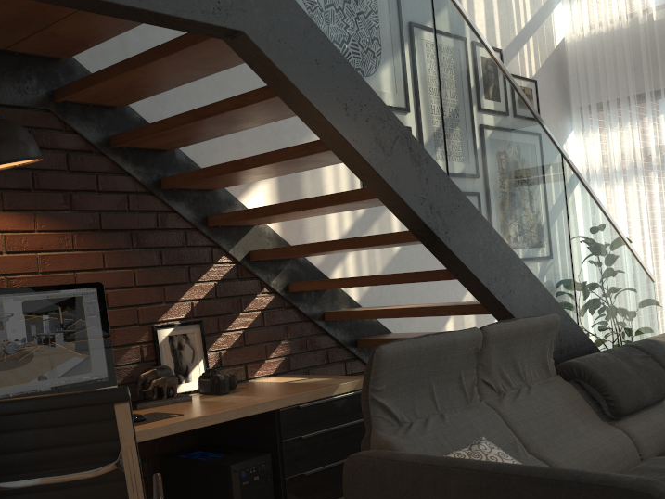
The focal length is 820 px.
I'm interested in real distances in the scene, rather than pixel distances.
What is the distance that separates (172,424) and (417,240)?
48.4 inches

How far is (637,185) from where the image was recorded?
6524mm

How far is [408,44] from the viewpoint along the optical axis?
3285 mm

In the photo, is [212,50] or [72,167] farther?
[72,167]

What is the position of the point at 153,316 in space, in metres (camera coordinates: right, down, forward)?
(-0.80, 0.30, 3.66)

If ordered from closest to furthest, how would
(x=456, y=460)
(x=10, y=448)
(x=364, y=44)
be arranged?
(x=10, y=448), (x=456, y=460), (x=364, y=44)

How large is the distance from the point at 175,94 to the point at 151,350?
119 centimetres

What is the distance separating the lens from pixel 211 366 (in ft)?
12.7

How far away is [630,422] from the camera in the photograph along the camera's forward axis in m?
3.54

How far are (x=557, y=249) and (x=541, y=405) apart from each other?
102cm

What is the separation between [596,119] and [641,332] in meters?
2.46

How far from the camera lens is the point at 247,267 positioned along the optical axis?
408 cm

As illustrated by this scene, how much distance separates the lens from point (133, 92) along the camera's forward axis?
10.9 ft

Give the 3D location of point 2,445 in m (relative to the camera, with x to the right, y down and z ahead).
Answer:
(-0.81, 0.48, 2.02)

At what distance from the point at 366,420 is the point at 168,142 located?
1.56m

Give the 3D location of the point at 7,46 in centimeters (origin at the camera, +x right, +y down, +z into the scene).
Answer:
(-125, -78, 317)

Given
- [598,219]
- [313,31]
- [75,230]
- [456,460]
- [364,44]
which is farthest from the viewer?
[598,219]

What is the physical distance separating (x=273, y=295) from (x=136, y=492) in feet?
7.02

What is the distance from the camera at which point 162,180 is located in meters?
3.73

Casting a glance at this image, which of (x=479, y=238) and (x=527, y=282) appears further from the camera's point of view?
(x=527, y=282)

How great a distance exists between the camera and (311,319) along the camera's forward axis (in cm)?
439

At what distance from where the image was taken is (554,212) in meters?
4.08
